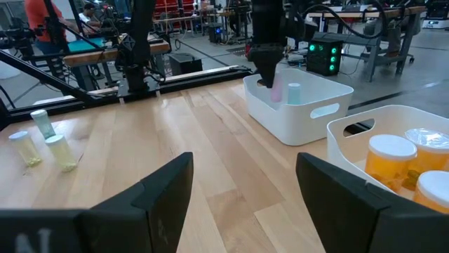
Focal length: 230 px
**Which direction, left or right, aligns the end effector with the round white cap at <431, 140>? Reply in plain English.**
The round white cap at <431, 140>? right.

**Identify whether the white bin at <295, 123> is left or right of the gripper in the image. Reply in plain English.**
The white bin at <295, 123>? right.

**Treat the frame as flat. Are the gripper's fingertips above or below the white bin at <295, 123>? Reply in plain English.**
In the frame, the gripper's fingertips are below the white bin at <295, 123>.

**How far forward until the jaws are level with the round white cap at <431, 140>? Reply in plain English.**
Around 144 millimeters to go.

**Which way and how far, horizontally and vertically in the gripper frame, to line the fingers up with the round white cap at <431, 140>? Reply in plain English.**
The gripper should go 229 millimeters to the right and 50 millimeters down.

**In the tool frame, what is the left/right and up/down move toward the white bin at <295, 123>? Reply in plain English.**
To line the gripper up with the white bin at <295, 123> in its own frame, it should move 106 millimeters to the right and 69 millimeters down.

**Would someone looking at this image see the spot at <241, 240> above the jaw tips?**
No.

